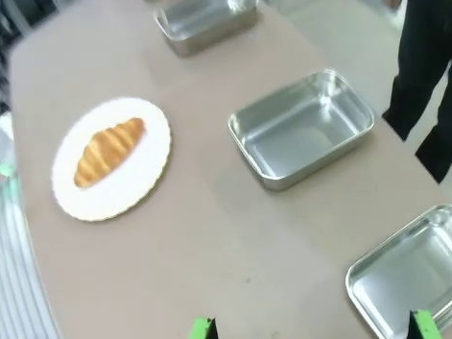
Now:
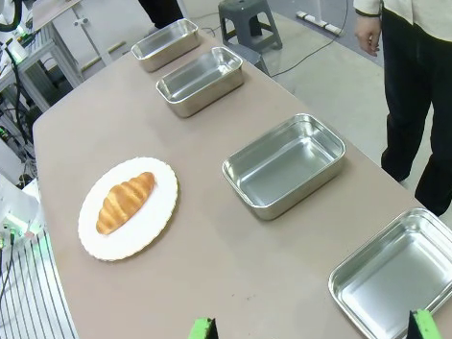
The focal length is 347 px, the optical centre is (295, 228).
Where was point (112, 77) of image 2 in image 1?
[105, 3]
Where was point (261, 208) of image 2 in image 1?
[272, 180]
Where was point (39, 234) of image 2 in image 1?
[10, 176]
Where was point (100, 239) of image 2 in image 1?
[77, 193]
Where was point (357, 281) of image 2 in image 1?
[371, 275]
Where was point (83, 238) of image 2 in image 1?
[57, 190]
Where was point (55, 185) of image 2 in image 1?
[29, 124]
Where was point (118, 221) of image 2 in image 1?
[99, 174]
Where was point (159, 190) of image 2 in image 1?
[149, 139]
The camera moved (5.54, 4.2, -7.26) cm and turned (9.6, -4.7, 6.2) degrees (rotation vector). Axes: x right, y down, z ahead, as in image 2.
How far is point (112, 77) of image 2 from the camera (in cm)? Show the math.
Match in image 1: (105, 3)
Lens distortion: too large to triangulate
Depth by eye ≈ 85.1 cm
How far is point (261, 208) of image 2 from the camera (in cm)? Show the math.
Match in image 1: (272, 180)
Lens distortion: small
With the camera's turn undone = (272, 180) rotated by (-9.6, 4.7, -6.2) degrees = (299, 240)
Shift in x = 299 - 261 = 38 px
Pixels from centre = 299 - 295 = 4 px
Depth = (focal length · move right - pixels from centre · move ahead) / shift = (347 · 5.54 - 4 · (-7.26)) / 38 = (1922.38 - (-29.04)) / 38 = 1951.42 / 38 = 51.4 cm
